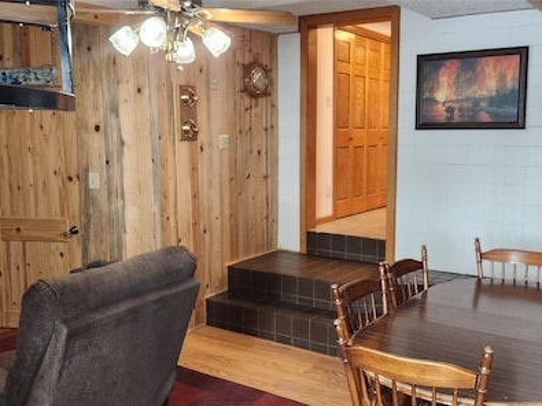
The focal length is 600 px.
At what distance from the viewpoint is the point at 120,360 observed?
88.9 inches

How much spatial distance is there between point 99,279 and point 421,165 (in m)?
2.97

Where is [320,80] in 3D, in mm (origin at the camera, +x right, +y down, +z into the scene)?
(438, -1086, 5305)

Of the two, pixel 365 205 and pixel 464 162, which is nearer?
pixel 464 162

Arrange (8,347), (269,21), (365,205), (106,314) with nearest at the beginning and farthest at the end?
1. (106,314)
2. (269,21)
3. (8,347)
4. (365,205)

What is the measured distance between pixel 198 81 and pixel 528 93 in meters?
2.30

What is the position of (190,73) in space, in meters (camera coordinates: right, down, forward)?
(-0.58, -0.93, 4.32)

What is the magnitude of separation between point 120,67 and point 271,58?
1472 mm

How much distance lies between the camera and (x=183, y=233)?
4.40 metres

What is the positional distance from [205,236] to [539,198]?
241 cm

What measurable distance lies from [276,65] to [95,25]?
165 cm

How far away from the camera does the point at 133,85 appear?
4.05 metres

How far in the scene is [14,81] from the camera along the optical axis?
4142mm

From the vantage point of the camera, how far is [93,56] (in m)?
4.01

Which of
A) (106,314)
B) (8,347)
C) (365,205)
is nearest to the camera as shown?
(106,314)

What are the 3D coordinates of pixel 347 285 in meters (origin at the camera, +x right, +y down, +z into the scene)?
(0.32, 0.35, 2.49)

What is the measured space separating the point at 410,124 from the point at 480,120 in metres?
0.52

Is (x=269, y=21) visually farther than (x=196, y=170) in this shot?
No

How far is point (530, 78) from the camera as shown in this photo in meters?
3.99

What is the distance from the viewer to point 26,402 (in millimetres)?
2046

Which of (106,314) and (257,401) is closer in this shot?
(106,314)

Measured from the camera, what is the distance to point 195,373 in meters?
3.73

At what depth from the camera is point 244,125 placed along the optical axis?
486 cm
